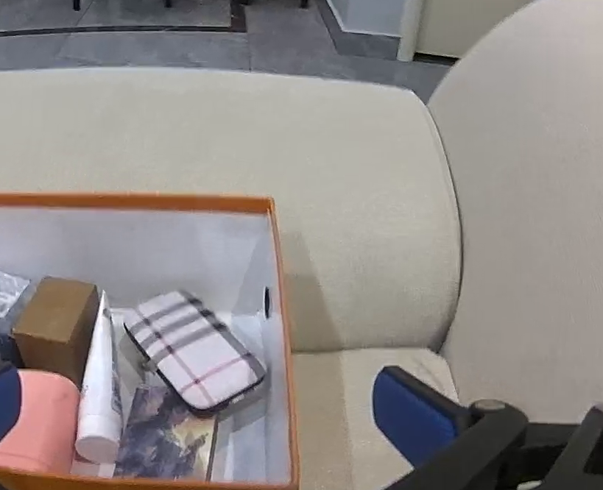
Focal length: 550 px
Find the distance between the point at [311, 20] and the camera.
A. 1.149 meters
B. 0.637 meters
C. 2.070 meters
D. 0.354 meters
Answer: C
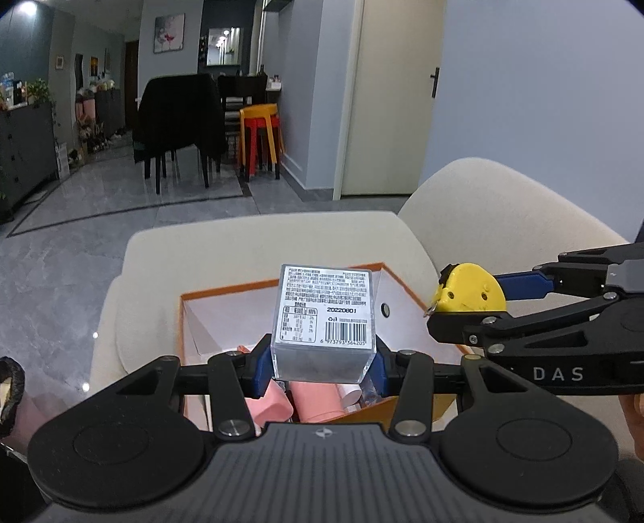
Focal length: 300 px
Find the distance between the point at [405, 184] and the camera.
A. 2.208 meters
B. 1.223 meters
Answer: A
